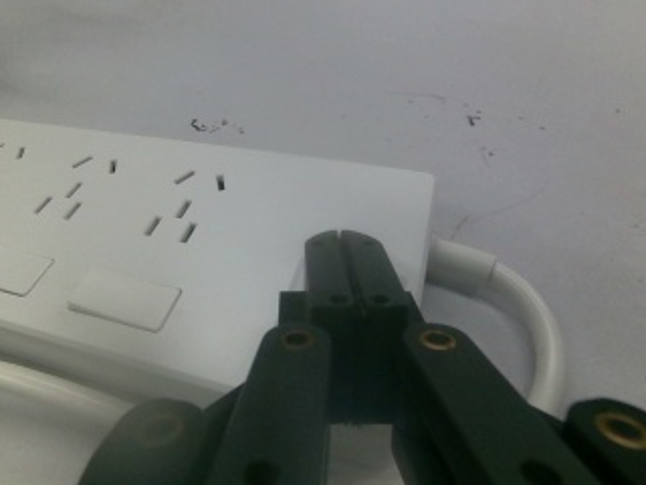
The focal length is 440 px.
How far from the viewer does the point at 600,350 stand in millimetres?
128

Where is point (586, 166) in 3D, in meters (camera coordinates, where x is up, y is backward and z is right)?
(0.030, -0.178, 0.104)

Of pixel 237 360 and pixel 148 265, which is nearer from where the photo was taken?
pixel 237 360

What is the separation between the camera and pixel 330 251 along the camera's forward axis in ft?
0.315

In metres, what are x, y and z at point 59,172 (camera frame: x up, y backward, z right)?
(0.026, -0.155, -0.097)

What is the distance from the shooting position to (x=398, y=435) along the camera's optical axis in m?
0.076

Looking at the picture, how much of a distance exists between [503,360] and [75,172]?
0.156m

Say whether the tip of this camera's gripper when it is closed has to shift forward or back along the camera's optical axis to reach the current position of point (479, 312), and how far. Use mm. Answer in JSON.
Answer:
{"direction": "forward", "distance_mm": 25}

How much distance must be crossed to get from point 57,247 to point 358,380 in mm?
104

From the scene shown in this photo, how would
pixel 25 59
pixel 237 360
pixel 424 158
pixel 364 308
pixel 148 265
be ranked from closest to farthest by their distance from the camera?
pixel 364 308 → pixel 237 360 → pixel 148 265 → pixel 424 158 → pixel 25 59

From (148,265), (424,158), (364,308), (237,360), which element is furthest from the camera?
(424,158)

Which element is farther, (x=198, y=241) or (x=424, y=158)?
(x=424, y=158)

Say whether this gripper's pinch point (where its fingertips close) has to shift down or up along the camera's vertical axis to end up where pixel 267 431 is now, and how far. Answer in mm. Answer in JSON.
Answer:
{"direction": "down", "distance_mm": 16}

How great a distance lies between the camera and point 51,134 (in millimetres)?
173

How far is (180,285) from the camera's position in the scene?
0.389 ft

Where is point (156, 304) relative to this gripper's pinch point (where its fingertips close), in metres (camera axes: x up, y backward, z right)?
(-0.010, -0.001, -0.047)

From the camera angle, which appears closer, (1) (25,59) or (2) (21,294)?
(2) (21,294)

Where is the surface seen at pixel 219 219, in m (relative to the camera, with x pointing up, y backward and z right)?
(0.007, -0.135, -0.032)

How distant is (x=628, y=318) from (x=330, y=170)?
10.1 centimetres

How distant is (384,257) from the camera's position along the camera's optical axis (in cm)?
9.3

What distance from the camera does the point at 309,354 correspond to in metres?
0.067

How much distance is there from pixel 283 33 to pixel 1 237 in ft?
0.680

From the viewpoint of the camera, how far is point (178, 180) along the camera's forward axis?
148 mm

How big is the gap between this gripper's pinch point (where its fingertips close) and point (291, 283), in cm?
1.2

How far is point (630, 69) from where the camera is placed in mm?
221

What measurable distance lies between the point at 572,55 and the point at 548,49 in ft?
0.041

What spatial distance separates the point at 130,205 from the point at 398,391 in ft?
0.353
